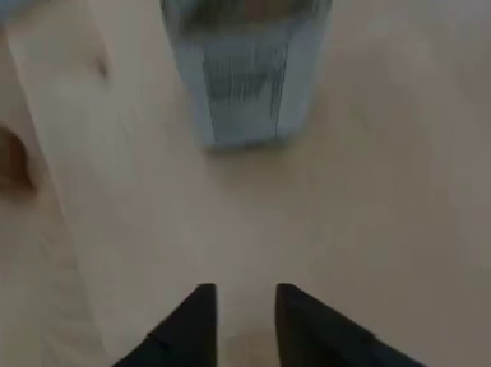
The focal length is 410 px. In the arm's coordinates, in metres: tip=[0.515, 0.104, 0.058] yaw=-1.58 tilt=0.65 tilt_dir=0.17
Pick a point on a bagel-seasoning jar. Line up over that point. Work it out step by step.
Bagel-seasoning jar: at (245, 64)
Spot straight below the gripper: (252, 316)
Error right in the image ≈ 0.001 m
Error up in the image ≈ 0.067 m
Image right, in the arm's axes = (cos(yaw), sin(yaw)) = (cos(-1.58), sin(-1.58)) = (-0.009, -1.000)
Image up, in the arm's axes = (-sin(yaw), cos(yaw)) = (1.000, -0.009)
Move = error right × image right + error up × image up = 0.001 × (-0.009, -1.000) + 0.067 × (1.000, -0.009) = (0.067, -0.002) m
New position = tip + move = (0.515, 0.104) + (0.067, -0.002) = (0.582, 0.102) m
Length of the move = √(0.067² + (-0.002)²) = 0.067 m
Lined up already (within 0.02 m)? 0.067 ≥ 0.02, so no
